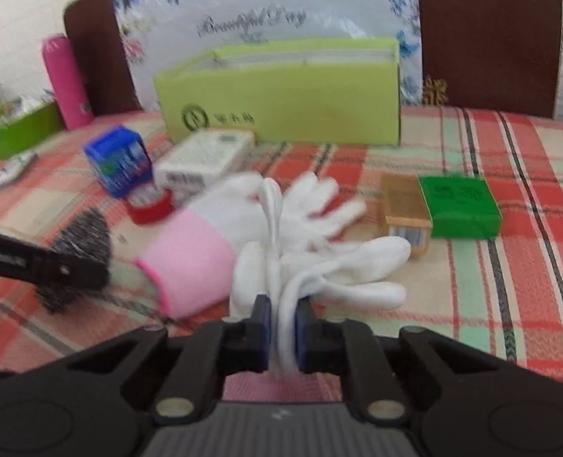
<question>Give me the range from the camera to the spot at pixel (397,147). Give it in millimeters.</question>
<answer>Seen from the camera, the spot at pixel (397,147) lies at a depth of 357 mm.</answer>
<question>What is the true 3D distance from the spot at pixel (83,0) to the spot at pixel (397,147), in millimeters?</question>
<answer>distance from the spot at pixel (83,0) to the spot at pixel (397,147) is roughly 625 mm</answer>
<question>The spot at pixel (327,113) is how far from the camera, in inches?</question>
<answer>From the lens, the spot at pixel (327,113) is about 13.9 in away.</answer>
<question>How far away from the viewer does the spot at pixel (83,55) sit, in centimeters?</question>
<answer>The spot at pixel (83,55) lies at roughly 57.8 cm from the camera.</answer>
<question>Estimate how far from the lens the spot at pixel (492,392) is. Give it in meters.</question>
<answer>The spot at pixel (492,392) sits 0.055 m from the camera.</answer>
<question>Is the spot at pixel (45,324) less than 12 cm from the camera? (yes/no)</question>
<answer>no</answer>
